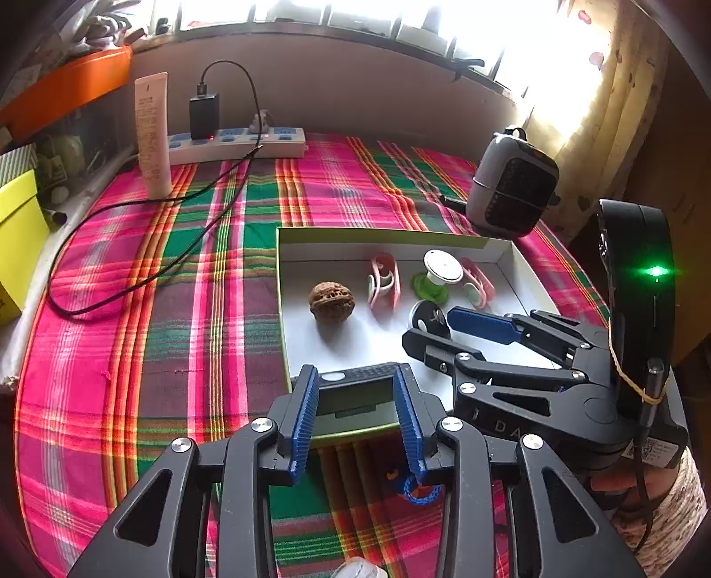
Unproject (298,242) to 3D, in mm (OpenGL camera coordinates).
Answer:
(-44, 46, -204)

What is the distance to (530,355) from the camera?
0.702ft

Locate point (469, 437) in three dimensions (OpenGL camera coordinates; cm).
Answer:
(3.4, -4.1, -7.1)

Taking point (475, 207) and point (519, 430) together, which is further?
point (475, 207)

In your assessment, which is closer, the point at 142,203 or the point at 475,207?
the point at 142,203

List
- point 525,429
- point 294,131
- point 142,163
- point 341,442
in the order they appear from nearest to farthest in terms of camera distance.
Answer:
point 525,429 → point 341,442 → point 142,163 → point 294,131

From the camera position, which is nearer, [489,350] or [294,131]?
[489,350]

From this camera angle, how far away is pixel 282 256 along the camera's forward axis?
0.21 m

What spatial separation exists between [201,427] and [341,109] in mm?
554

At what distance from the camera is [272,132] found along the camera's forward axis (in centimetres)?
34.1

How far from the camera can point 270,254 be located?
8.64 inches

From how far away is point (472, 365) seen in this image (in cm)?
12.2

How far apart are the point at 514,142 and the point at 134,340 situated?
41.1 centimetres

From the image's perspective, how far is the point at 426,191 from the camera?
366 mm

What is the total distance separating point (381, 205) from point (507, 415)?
10.43 inches

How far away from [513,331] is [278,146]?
35.6 centimetres

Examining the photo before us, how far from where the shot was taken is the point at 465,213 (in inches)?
13.31

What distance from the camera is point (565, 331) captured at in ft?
0.48

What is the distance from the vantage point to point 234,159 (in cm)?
31.6

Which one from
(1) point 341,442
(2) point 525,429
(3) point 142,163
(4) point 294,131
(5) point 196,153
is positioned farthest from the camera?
(4) point 294,131

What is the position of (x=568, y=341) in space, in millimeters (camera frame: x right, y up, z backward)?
(130, -24, -129)

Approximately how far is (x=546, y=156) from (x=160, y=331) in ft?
1.45

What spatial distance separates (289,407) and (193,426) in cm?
9.0
